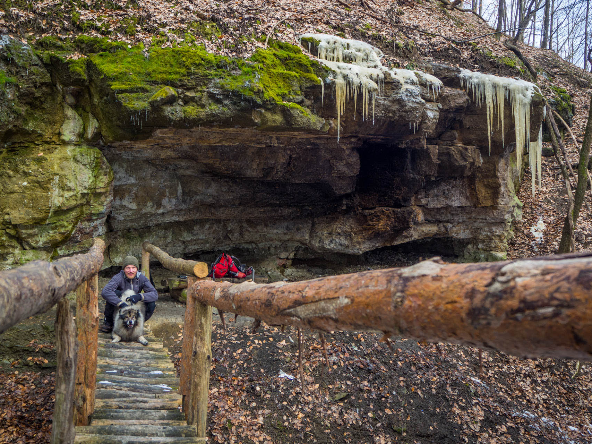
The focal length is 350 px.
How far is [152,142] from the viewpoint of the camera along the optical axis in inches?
314

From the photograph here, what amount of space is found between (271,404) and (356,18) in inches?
409

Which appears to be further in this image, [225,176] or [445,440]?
[225,176]

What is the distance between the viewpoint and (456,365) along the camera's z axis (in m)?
8.42

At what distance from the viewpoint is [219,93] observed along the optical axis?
7.04m

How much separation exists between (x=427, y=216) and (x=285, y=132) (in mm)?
7066

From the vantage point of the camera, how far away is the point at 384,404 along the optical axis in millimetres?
6991

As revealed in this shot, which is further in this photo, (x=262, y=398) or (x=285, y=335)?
(x=285, y=335)

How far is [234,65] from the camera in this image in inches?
283

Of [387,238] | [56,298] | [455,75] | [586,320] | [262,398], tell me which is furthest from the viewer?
[387,238]

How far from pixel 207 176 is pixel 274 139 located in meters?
2.76

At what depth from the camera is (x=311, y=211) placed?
12.7 metres

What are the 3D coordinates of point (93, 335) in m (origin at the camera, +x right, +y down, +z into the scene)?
(-2.52, 1.41, 4.25)

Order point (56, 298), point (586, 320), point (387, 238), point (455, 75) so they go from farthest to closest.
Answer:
point (387, 238)
point (455, 75)
point (56, 298)
point (586, 320)

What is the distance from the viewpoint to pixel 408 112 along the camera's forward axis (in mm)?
8814

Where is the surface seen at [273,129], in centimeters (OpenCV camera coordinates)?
(-51, -208, 787)

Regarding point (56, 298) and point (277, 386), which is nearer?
point (56, 298)

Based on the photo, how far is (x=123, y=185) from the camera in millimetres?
8957

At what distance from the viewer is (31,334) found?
671cm

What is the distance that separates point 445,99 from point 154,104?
761 cm

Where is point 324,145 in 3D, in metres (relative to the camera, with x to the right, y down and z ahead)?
(0.80, -2.16, 9.88)

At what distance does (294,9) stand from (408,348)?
9471 millimetres

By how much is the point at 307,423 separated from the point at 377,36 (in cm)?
996
